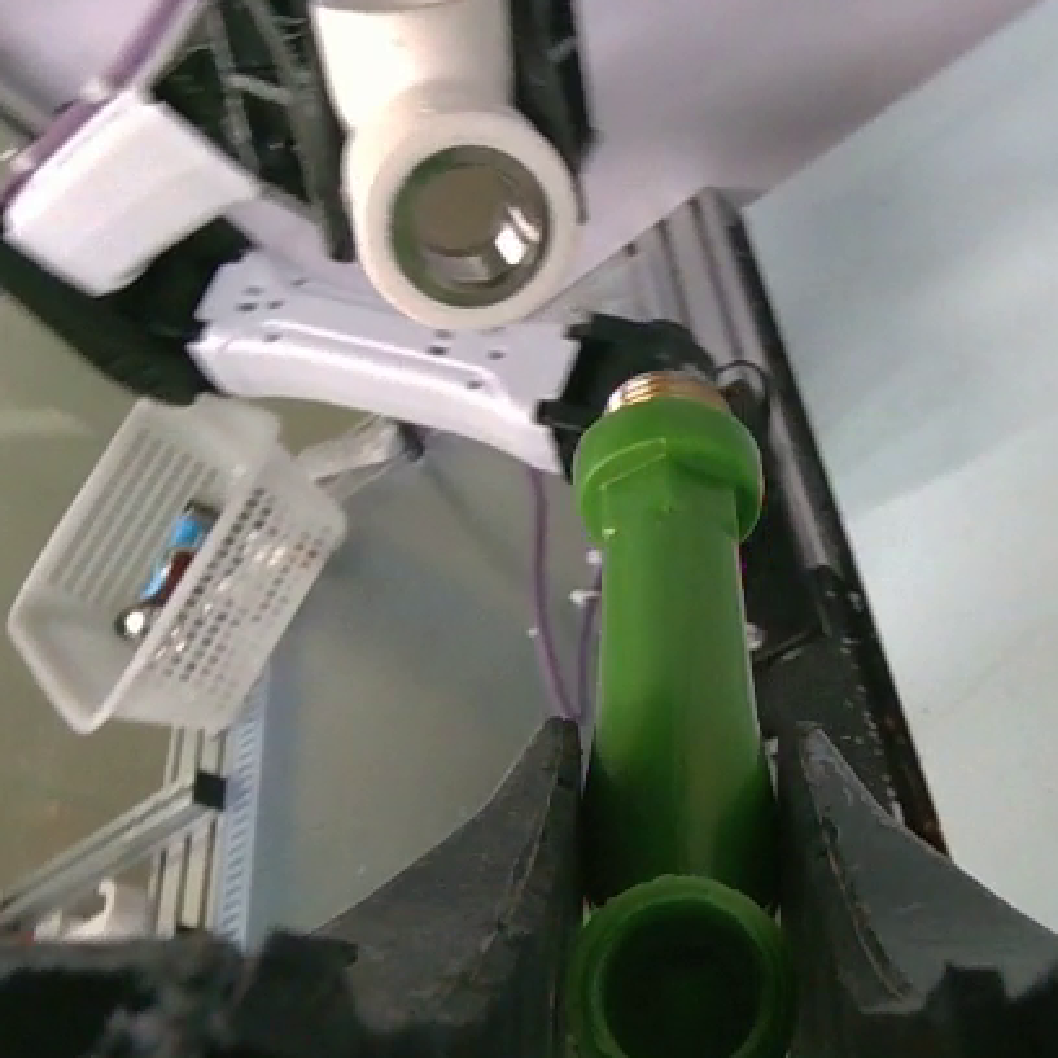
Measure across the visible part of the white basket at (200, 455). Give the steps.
Actual size ≈ 26.7 cm
Opposite edges: (80, 732), (269, 416)
Size in the image = √((269 − 80)² + (732 − 416)²) = 368 px
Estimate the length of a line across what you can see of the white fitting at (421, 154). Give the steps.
Actual size ≈ 3.3 cm
Opposite edges: (343, 169), (537, 133)
Size in the image = √((537 − 343)² + (169 − 133)²) = 197 px
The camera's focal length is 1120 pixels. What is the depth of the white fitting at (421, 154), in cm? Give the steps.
Distance = focal length × actual size / size in the image = 1120 × 3.3 / 197 = 18.8 cm
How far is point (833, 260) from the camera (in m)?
0.710
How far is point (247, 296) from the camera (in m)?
0.556
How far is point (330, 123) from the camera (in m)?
0.202
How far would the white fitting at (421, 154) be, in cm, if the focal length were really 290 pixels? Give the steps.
Distance = focal length × actual size / size in the image = 290 × 3.3 / 197 = 4.9 cm
